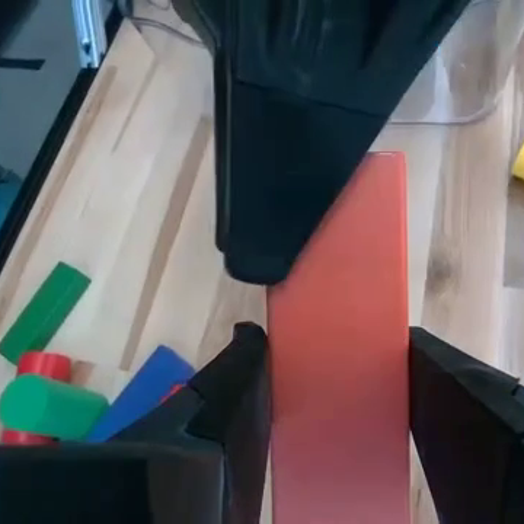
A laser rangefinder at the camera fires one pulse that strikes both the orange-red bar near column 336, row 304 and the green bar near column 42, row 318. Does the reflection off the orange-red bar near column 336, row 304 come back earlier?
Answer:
Yes.
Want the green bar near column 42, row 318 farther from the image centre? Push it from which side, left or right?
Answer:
Right.
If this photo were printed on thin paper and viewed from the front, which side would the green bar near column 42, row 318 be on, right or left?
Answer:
Left.
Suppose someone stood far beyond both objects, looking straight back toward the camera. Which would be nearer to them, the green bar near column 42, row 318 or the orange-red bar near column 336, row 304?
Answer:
The green bar.
